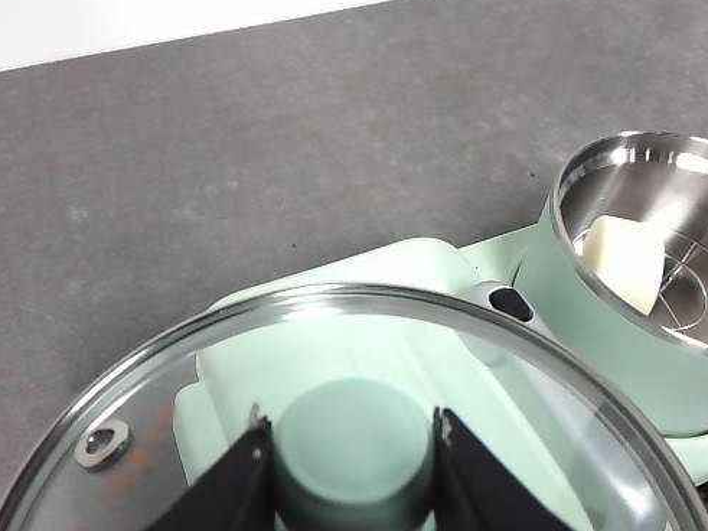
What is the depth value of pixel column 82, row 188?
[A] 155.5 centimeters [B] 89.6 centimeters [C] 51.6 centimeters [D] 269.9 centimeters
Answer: C
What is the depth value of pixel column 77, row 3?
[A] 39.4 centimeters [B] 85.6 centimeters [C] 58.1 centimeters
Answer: C
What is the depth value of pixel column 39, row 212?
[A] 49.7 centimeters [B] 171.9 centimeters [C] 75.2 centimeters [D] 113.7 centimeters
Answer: A
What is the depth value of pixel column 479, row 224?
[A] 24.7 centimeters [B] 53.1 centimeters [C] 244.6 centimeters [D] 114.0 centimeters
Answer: B
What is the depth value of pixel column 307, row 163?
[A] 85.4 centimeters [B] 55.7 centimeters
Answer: B
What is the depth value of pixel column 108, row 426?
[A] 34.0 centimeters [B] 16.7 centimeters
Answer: B
